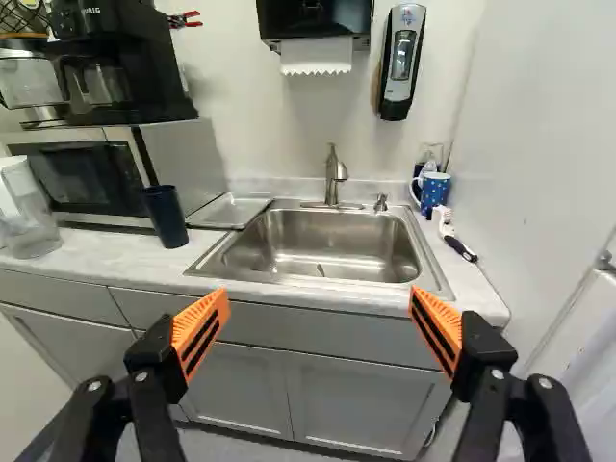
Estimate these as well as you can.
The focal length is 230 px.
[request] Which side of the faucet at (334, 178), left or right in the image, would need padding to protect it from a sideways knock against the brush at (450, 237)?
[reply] right
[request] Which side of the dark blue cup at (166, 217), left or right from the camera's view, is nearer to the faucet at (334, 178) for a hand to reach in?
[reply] right
